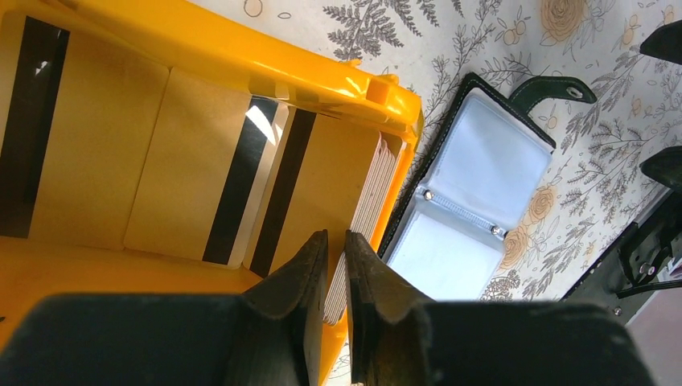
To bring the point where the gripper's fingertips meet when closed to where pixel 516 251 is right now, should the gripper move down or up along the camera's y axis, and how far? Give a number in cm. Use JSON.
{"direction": "down", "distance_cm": 2.6}

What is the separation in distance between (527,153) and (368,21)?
0.144 meters

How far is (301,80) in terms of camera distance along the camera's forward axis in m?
0.104

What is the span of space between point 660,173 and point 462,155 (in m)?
0.097

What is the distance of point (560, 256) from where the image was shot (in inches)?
12.08

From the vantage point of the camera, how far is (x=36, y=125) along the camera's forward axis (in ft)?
0.439

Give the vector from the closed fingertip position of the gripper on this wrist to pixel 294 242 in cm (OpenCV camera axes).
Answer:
(-2.0, 0.2, 1.0)

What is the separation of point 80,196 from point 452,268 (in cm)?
21.5

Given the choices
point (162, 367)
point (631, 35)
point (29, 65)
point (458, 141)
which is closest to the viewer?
point (162, 367)

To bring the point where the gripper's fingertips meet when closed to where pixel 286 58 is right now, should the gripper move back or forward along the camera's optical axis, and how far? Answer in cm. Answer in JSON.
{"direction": "back", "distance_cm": 4.8}

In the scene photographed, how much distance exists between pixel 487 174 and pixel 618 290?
0.261m

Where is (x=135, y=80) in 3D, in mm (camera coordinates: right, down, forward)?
(-85, -47, 140)

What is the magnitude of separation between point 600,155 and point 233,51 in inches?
12.27

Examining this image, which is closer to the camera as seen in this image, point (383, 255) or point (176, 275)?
point (176, 275)

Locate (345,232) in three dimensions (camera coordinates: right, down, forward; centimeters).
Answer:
(0.1, 1.4, 13.9)

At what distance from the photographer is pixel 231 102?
0.511 feet

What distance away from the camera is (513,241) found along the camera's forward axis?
0.903 ft

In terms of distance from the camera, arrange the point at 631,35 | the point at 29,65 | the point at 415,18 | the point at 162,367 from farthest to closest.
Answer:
the point at 631,35 > the point at 415,18 > the point at 29,65 > the point at 162,367

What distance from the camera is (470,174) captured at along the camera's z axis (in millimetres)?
224

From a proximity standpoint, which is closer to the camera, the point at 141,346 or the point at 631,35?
the point at 141,346

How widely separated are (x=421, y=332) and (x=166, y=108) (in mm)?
150

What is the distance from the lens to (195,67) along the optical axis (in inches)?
4.98

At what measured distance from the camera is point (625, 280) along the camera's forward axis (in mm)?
362

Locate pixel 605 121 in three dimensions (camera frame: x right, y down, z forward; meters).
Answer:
(0.213, -0.061, 0.277)

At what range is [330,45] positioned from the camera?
0.174m

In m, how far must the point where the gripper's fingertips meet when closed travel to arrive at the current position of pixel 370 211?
0.022
